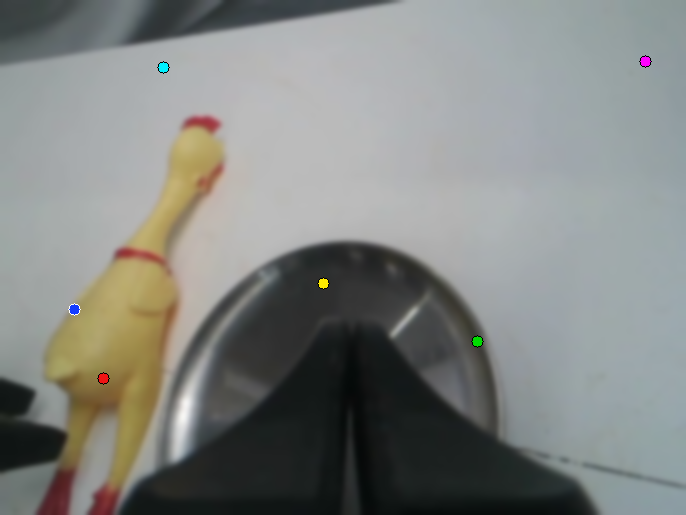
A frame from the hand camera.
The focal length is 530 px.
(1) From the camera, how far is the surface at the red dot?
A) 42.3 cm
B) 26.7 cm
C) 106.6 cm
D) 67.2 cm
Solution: A) 42.3 cm
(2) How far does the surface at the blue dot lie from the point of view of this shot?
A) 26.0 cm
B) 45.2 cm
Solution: B) 45.2 cm
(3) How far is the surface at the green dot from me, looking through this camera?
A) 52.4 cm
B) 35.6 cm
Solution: B) 35.6 cm
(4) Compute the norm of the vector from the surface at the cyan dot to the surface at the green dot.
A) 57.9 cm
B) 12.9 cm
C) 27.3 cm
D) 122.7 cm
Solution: A) 57.9 cm
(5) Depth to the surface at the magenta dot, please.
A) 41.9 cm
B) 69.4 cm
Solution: A) 41.9 cm
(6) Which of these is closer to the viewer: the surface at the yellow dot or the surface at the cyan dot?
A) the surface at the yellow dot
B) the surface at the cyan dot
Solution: A) the surface at the yellow dot
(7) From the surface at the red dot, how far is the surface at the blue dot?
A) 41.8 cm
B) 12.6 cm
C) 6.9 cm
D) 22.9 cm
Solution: C) 6.9 cm
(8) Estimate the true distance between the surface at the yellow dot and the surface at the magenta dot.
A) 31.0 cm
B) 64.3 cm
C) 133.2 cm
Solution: A) 31.0 cm
